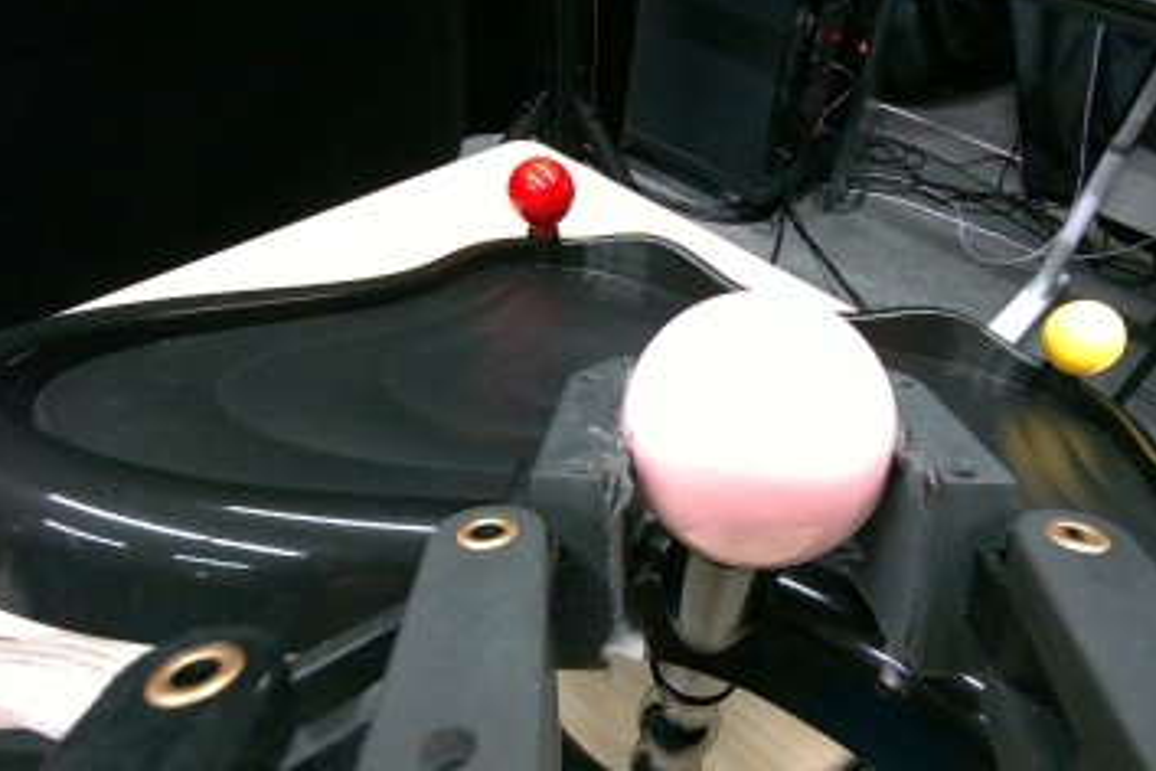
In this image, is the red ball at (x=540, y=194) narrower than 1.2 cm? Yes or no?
no
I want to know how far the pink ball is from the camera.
8.3 cm
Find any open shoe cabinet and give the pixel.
not visible
